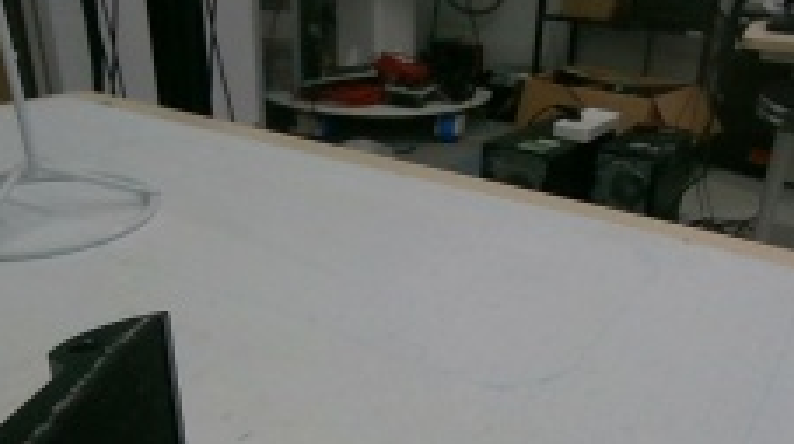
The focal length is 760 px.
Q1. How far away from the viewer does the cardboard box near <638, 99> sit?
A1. About 97.8 inches

